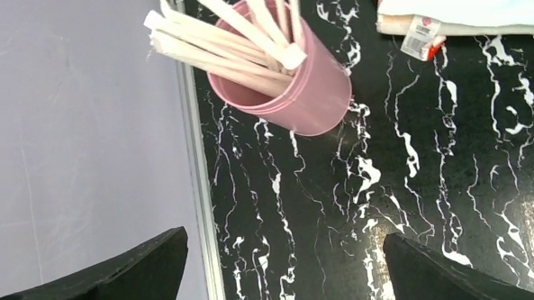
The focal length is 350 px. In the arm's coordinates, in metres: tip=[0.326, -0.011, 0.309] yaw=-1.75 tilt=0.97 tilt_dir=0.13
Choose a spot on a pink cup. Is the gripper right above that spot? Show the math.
Pink cup: pixel (311, 107)
Spot straight below the gripper: (385, 218)
Offset right in the image ≈ -0.061 m
Offset up in the image ≈ 0.115 m
Image right, in the arm's axes = (cos(yaw), sin(yaw)) = (cos(-1.75), sin(-1.75)) = (-0.178, -0.984)
Image up, in the arm's axes = (-sin(yaw), cos(yaw)) = (0.984, -0.178)
Move = offset right · image right + offset up · image up = -0.061 · (-0.178, -0.984) + 0.115 · (0.984, -0.178) = (0.124, 0.040) m
Target = tip + move = (0.326, -0.011) + (0.124, 0.040) = (0.450, 0.029) m
Distance to move = √(0.124² + 0.040²) = 0.130 m
Lined up (within 0.02 m)? 0.130 ≥ 0.02, so no
